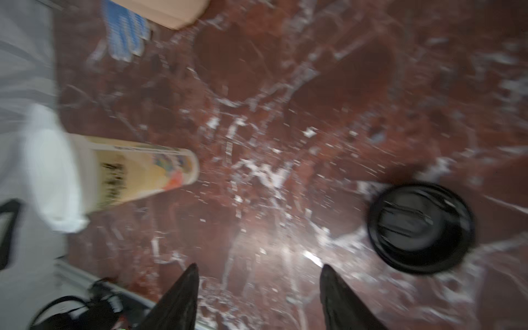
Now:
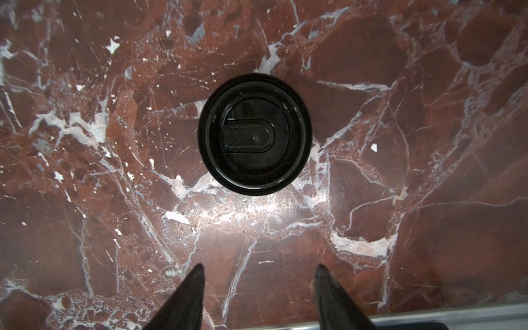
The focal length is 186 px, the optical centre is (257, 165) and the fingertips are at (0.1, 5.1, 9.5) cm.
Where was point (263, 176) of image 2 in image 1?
[405, 256]
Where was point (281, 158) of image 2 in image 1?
[427, 248]
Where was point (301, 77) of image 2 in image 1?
[467, 189]
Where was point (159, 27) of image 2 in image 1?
[348, 128]
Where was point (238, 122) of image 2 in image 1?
[396, 208]
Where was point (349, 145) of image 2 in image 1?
[511, 260]
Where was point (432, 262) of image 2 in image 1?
out of view
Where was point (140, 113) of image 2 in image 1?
[312, 177]
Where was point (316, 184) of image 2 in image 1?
[462, 282]
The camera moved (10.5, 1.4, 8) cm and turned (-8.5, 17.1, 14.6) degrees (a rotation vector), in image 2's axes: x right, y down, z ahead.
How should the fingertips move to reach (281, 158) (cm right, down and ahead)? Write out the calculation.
In image 1: (427, 248)
Lens distortion: small
With the camera's turn undone = (427, 248) rotated by (8.5, -17.1, -14.6) degrees = (350, 176)
Shift in x = 350 - 281 = 69 px
Pixels from centre = 350 - 257 = 93 px
Depth = (focal length · move right - pixels from centre · move ahead) / shift = (186 · 10.5 - 93 · 8) / 69 = (1953 - 744) / 69 = 1209 / 69 = 17.5 cm
Right of the camera = (x - centre x) · depth / focal length = (281 - 257) · 17.5 / 186 = 2.3 cm
Down from the camera = (y - centre y) · depth / focal length = (158 - 165) · 17.5 / 186 = -0.7 cm
From the fingertips = (right, down, depth) - fingertips = (2.3, -0.7, 17.5) - (0.1, 5.1, 9.5) = (2.2, -5.8, 8.0) cm
Between the fingers? no
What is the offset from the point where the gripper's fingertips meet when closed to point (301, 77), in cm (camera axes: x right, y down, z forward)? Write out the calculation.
In image 1: (467, 189)
Lens distortion: small
With the camera's turn undone = (467, 189) rotated by (8.5, -17.1, -14.6) degrees = (368, 123)
Shift in x = 368 - 301 = 67 px
Pixels from centre = 368 - 257 = 111 px
Depth = (focal length · move right - pixels from centre · move ahead) / shift = (186 · 10.5 - 111 · 8) / 67 = (1953 - 888) / 67 = 1065 / 67 = 15.9 cm
Right of the camera ≈ 3.7 cm
Down from the camera ≈ -7.0 cm
From the fingertips = (right, down, depth) - fingertips = (3.7, -7.0, 15.9) - (0.1, 5.1, 9.5) = (3.6, -12.1, 6.4) cm
Between the fingers? no
